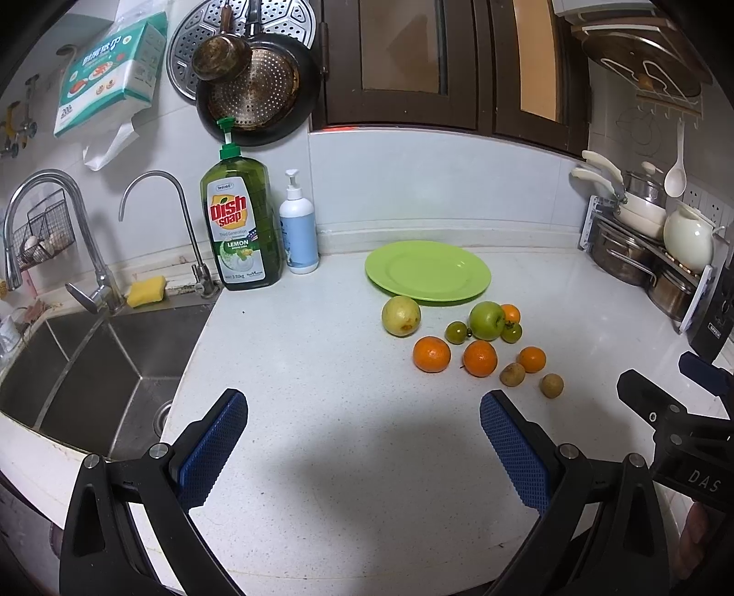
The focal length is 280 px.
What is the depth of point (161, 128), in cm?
35.6
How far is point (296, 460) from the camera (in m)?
0.222
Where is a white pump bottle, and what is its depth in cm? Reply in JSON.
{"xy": [299, 236], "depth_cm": 45.3}
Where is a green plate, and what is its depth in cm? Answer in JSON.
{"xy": [428, 271], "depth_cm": 48.8}
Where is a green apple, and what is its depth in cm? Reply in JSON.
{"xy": [486, 320], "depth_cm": 32.0}
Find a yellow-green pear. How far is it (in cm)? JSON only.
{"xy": [400, 316], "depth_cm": 33.1}
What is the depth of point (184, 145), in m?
0.390
